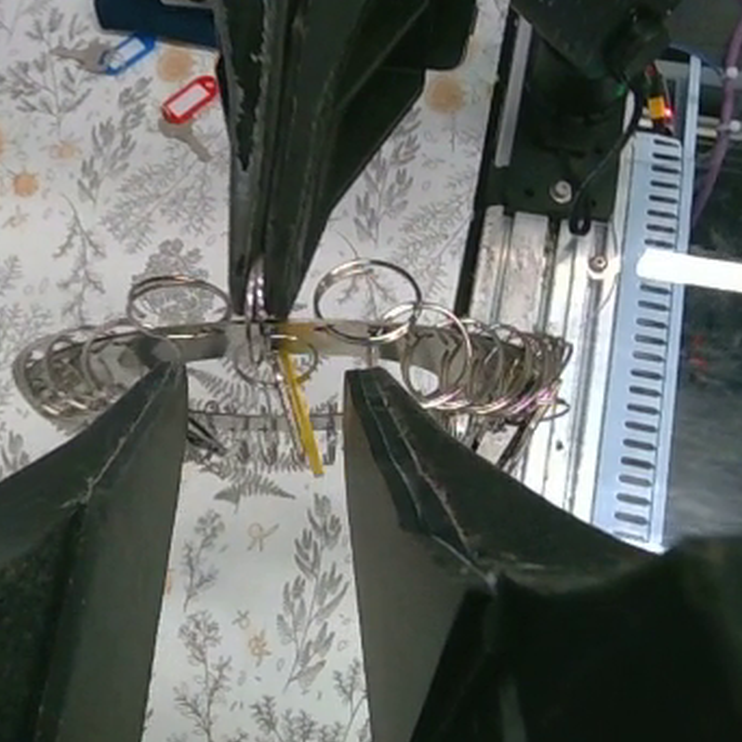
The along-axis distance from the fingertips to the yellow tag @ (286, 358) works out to 1.6 cm.
